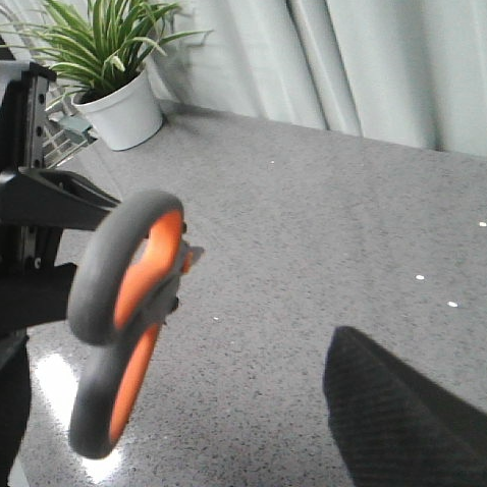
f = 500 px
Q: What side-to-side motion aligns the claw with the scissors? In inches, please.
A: 0.6 inches left
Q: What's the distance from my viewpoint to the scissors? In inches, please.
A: About 4.2 inches
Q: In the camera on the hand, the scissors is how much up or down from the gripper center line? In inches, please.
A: 0.7 inches up
